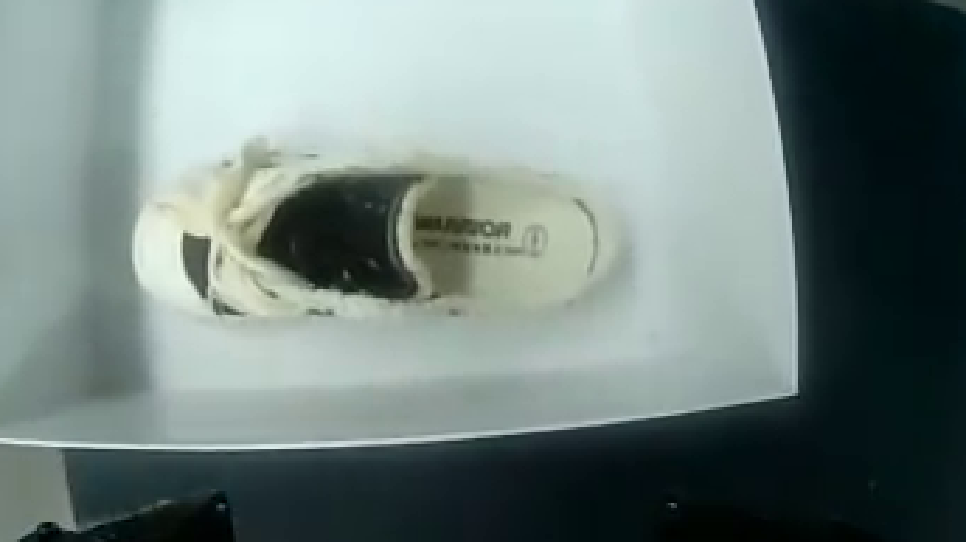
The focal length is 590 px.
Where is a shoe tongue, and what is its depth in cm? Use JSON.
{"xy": [341, 231], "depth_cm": 27.1}
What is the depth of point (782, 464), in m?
0.34
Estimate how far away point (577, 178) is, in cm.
34.0
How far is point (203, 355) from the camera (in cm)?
34.0
